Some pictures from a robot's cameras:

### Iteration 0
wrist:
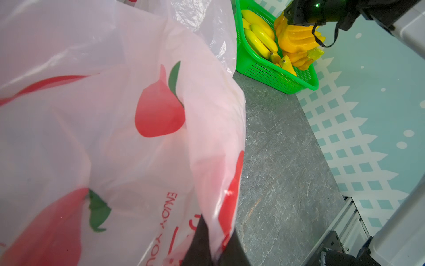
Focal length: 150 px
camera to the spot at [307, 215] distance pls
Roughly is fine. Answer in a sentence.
Looking through the camera, the spot at [307, 215] is about 425 millimetres away.
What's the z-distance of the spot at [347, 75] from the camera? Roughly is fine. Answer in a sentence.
By my estimate, the spot at [347, 75] is 551 millimetres from the camera.
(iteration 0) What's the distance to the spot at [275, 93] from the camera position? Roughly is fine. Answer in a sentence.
The spot at [275, 93] appears at a camera distance of 569 millimetres.

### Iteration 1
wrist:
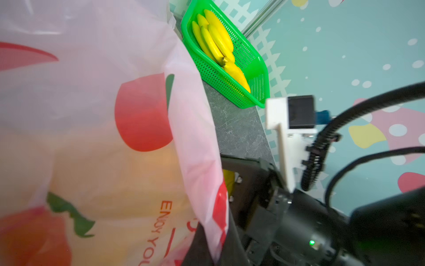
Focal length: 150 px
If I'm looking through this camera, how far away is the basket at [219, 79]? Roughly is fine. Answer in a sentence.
The distance between the lens and the basket at [219, 79] is 462 millimetres.
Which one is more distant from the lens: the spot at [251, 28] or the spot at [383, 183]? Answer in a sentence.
Between the spot at [251, 28] and the spot at [383, 183], the more distant from the lens is the spot at [251, 28].
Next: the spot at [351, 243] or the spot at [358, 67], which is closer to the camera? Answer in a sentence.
When the spot at [351, 243] and the spot at [358, 67] are compared by distance to the camera, the closer is the spot at [351, 243].
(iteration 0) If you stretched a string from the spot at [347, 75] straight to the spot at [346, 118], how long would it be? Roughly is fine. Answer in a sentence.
Between the spot at [347, 75] and the spot at [346, 118], the distance is 151 millimetres.
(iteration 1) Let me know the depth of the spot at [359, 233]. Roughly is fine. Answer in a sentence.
Looking through the camera, the spot at [359, 233] is about 117 millimetres away.
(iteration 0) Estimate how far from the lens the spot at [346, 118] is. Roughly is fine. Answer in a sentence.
In camera coordinates, the spot at [346, 118] has a depth of 569 millimetres.
